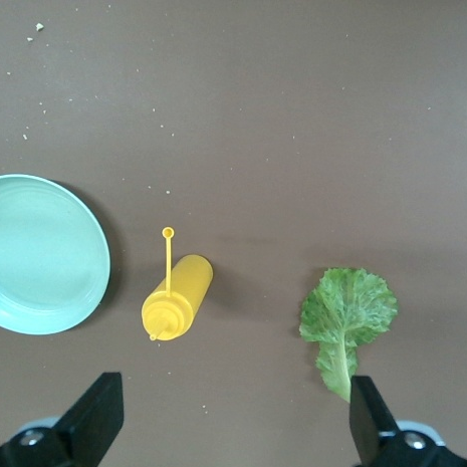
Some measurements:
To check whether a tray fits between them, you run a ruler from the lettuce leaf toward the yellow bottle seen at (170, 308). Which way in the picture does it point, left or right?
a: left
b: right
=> a: left
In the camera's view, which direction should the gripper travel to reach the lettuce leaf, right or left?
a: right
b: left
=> a: right
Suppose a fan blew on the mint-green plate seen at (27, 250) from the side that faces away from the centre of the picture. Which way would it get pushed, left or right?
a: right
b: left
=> a: right
